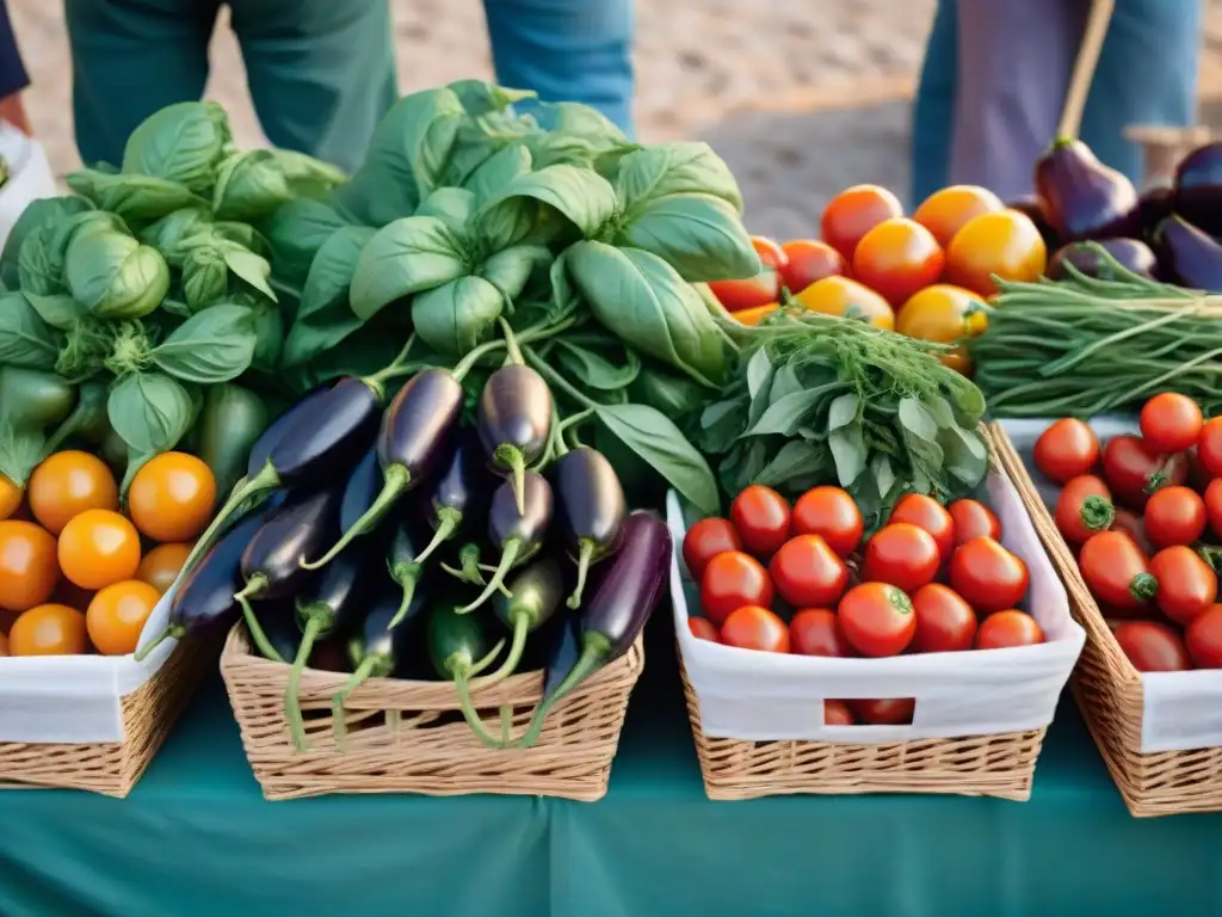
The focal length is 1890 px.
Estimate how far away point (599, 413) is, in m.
1.518
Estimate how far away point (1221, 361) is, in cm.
164.7
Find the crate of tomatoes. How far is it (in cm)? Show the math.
Pixel: (870, 644)
Opposite edges: (679, 635), (1079, 651)
Span in the image = sqrt((1079 - 679)**2 + (651 - 635)**2) = 400 px
Real span ~ 29.2 cm
Distance from the camera = focal length * real span / span in the image = 1890 * 29.2 / 400 = 138.0 cm
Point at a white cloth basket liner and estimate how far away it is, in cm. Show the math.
Pixel: (923, 678)
Opposite edges: (692, 685), (1080, 646)
Span in the image = sqrt((1080 - 692)**2 + (685 - 646)**2) = 390 px
Real span ~ 27.6 cm
Distance from the camera = focal length * real span / span in the image = 1890 * 27.6 / 390 = 133.8 cm
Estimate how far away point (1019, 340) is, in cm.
169.2
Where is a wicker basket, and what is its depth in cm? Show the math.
Pixel: (426, 731)
Opposite edges: (240, 724), (617, 739)
Span in the image = sqrt((617 - 240)**2 + (739 - 724)**2) = 377 px
Real span ~ 27.3 cm
Distance from the camera = focal length * real span / span in the image = 1890 * 27.3 / 377 = 136.9 cm
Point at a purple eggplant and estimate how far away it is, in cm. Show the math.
Pixel: (408, 445)
Opposite edges: (318, 567), (450, 371)
Span in the image = sqrt((450 - 318)**2 + (567 - 371)**2) = 236 px
Real span ~ 17.1 cm
Distance from the camera = focal length * real span / span in the image = 1890 * 17.1 / 236 = 136.9 cm
